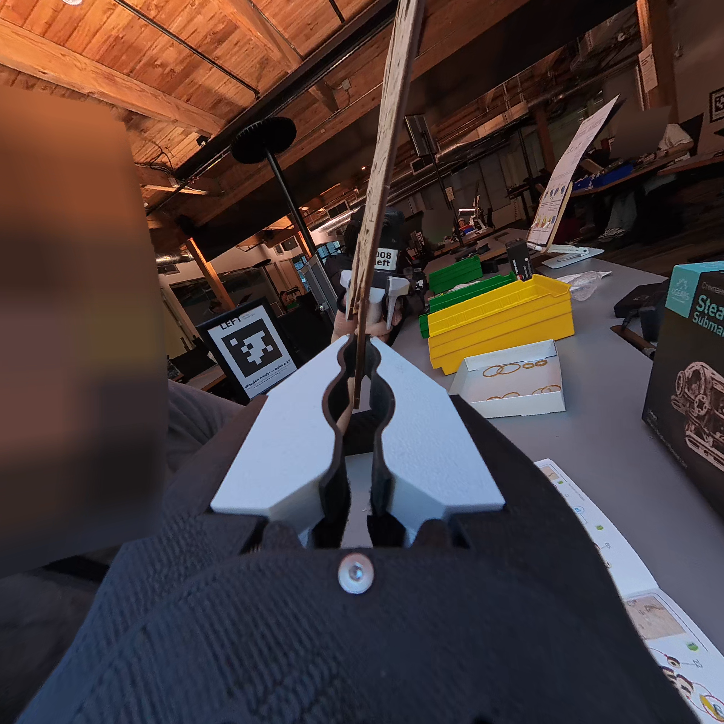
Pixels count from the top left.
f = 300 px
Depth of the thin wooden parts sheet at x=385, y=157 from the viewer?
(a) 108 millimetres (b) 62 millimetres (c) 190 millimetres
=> (a)
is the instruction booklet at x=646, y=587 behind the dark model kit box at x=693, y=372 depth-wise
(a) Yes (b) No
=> (b)
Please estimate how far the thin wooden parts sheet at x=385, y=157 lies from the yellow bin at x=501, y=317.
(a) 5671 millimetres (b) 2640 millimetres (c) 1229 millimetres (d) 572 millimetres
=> (d)
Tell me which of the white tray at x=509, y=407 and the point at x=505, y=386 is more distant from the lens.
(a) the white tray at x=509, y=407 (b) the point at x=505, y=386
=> (b)
